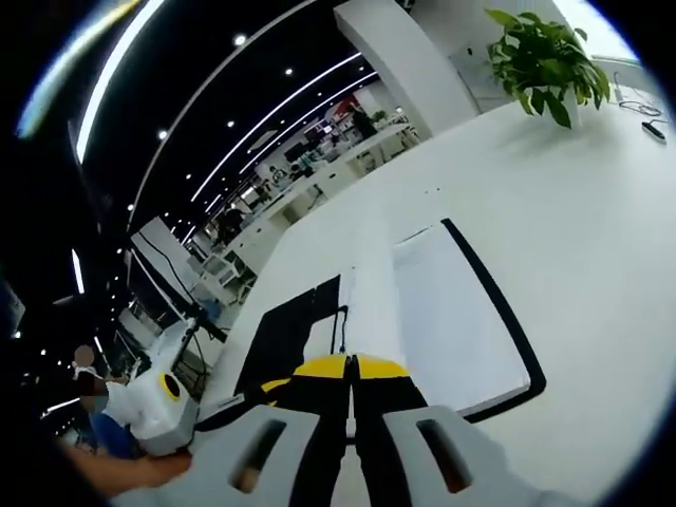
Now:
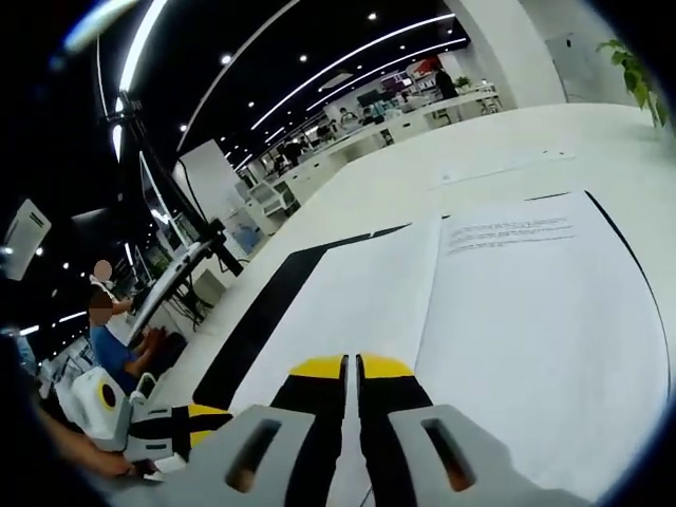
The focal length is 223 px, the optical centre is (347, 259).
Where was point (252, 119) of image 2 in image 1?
[191, 191]
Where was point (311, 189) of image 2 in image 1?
[262, 255]
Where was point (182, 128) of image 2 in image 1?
[129, 207]
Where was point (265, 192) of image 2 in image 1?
[217, 264]
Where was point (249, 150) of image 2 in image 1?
[192, 222]
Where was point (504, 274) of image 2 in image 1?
[384, 291]
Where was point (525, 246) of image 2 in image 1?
[396, 273]
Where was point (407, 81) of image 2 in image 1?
[327, 129]
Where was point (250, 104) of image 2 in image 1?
[188, 176]
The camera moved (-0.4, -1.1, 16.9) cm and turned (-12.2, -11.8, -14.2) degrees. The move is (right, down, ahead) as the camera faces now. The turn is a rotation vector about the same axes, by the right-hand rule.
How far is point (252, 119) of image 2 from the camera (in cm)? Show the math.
Match in image 1: (191, 191)
Lens distortion: too large to triangulate
Depth ≈ 442.9 cm
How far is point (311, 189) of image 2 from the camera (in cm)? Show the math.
Match in image 1: (262, 255)
Lens distortion: small
With the camera's turn undone = (262, 255) rotated by (12.2, 11.8, 14.2) degrees = (318, 193)
Parallax in x = 318 − 311 = 7 px, too small to triangulate
Depth ≈ 258.9 cm
